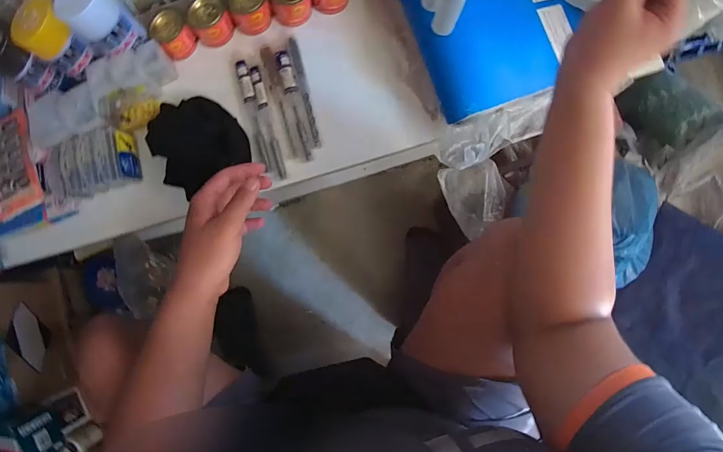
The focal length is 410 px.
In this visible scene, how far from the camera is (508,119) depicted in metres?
0.50

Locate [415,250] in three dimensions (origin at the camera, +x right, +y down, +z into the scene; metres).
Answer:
(0.118, 0.054, 0.890)

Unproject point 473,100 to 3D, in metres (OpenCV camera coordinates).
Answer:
(0.138, -0.150, 0.465)

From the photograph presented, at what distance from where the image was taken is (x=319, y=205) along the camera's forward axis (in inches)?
34.29

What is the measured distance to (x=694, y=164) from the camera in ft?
2.07

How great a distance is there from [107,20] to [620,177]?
0.84 metres

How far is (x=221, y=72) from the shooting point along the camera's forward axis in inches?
19.48

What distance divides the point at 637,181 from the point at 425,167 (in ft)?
1.56

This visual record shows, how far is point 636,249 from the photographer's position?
1.935 ft

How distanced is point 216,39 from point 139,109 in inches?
5.66

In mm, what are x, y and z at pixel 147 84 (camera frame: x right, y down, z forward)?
(-281, -173, 450)

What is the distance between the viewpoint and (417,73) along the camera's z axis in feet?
1.62

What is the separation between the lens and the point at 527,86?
1.543ft

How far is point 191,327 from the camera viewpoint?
36.1 cm

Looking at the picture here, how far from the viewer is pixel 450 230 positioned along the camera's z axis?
2.993ft
